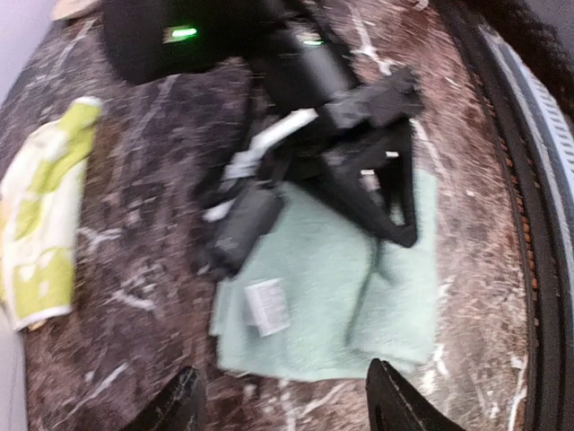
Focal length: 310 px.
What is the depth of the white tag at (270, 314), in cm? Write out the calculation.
Real size: about 3.3 cm
Edges: (261, 282), (275, 332)
Size in the image = sqrt((275 - 261)^2 + (332 - 282)^2) = 52 px
Depth = focal length * real size / size in the image = 310 * 3.3 / 52 = 19.7 cm
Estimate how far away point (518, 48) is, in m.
0.279
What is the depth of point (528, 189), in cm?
21.8
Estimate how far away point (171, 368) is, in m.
0.200
